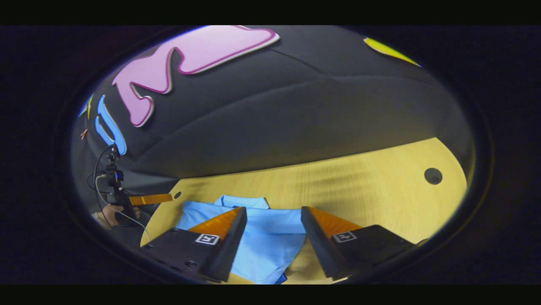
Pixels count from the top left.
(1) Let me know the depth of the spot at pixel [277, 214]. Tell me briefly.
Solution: 24.7 centimetres.
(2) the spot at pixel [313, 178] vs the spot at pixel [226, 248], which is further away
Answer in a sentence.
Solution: The spot at pixel [313, 178] is further away.
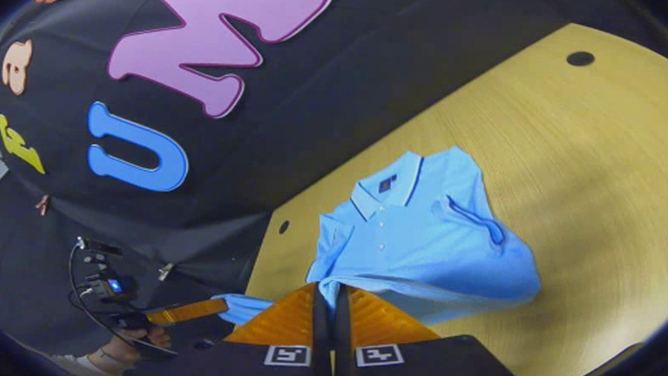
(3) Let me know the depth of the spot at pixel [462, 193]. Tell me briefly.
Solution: 33.6 centimetres.
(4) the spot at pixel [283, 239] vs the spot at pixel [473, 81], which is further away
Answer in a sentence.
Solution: The spot at pixel [283, 239] is further away.
